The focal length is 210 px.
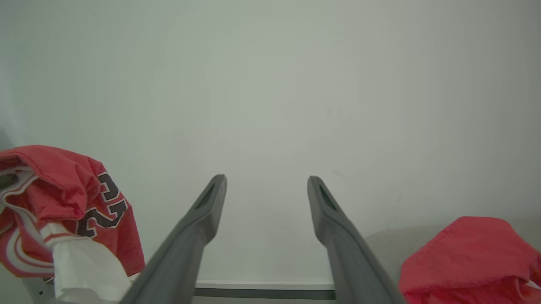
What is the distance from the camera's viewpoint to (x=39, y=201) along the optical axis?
0.182 meters

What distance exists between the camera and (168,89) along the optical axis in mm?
552

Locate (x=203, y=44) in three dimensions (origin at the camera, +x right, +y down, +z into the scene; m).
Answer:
(-0.165, -0.312, 0.508)

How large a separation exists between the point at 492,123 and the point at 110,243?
2.568 ft

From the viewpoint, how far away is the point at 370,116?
0.505 m

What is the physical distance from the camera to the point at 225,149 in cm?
57.8

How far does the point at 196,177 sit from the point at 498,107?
79.3 centimetres

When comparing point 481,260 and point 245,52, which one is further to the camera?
point 245,52

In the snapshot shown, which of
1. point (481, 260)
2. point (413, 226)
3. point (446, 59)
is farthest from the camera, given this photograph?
point (413, 226)

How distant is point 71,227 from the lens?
0.205m

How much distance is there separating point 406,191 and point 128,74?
2.690 ft

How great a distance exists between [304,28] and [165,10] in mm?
344

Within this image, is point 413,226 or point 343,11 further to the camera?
point 413,226

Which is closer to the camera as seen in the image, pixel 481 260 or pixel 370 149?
pixel 481 260

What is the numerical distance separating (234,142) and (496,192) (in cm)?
70.9

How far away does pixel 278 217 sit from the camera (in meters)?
0.616

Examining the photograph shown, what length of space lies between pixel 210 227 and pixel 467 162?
669 mm

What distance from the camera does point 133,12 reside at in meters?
0.505

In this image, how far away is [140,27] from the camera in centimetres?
51.4

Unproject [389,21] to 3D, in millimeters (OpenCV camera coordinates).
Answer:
(263, -326, 441)

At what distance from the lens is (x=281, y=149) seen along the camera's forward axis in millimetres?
557

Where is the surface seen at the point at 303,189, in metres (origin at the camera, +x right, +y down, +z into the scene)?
(0.093, 0.059, 0.581)

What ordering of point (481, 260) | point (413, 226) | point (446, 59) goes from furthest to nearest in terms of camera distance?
point (413, 226) → point (446, 59) → point (481, 260)
